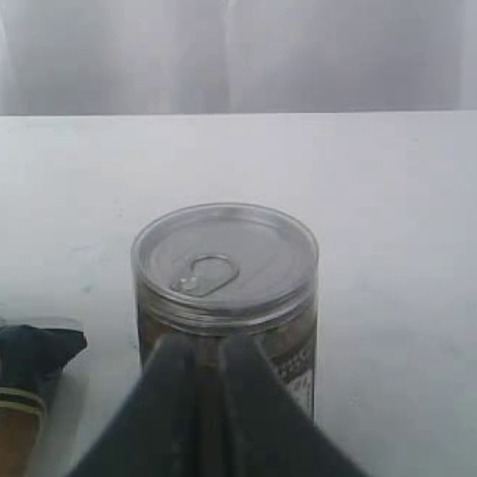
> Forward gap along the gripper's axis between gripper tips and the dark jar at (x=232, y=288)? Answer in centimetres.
14.5 centimetres
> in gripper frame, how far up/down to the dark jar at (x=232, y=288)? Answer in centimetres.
5.4 centimetres down
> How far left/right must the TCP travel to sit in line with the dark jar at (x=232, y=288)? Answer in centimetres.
1.5 centimetres right
